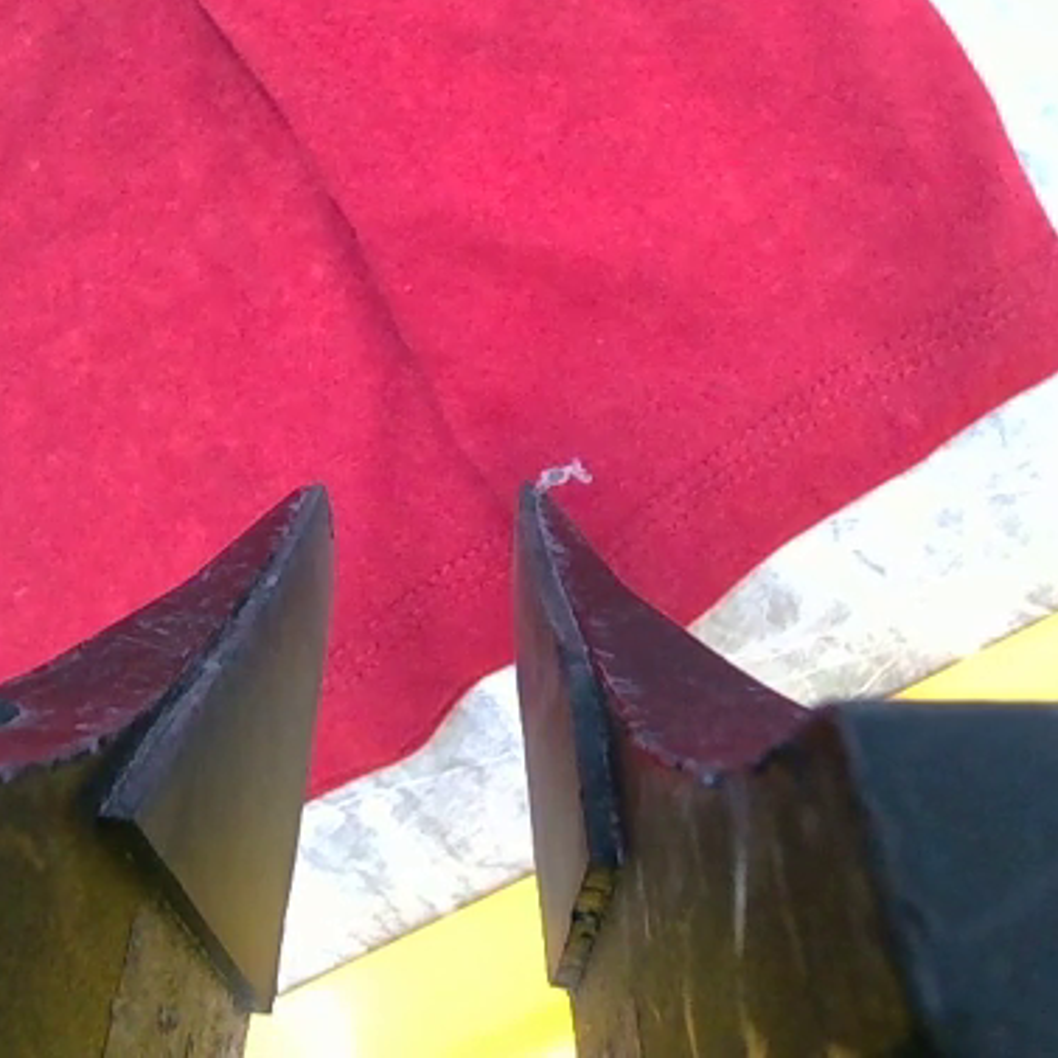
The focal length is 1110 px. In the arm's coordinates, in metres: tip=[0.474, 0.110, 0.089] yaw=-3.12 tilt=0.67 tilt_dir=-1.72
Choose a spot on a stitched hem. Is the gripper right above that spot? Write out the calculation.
Stitched hem: pixel (857, 385)
Going straight down, the gripper lands at: (387, 395)
Offset right in the picture ≈ 0.095 m
Offset up in the picture ≈ 0.000 m
Picture right, in the arm's axes = (cos(yaw), sin(yaw)) = (cos(-3.12), sin(-3.12)) = (-1.000, -0.022)
Picture up, in the arm's axes = (-sin(yaw), cos(yaw)) = (0.022, -1.000)
Move = offset right * picture right + offset up * picture up = 0.095 * (-1.000, -0.022) + 0.000 * (0.022, -1.000) = (-0.095, -0.002) m
New position = tip + move = (0.474, 0.110) + (-0.095, -0.002) = (0.379, 0.108) m
Length of the move = sqrt((-0.095)^2 + (-0.002)^2) = 0.095 m
Lined up (within 0.02 m)? 0.095 >= 0.02, so no
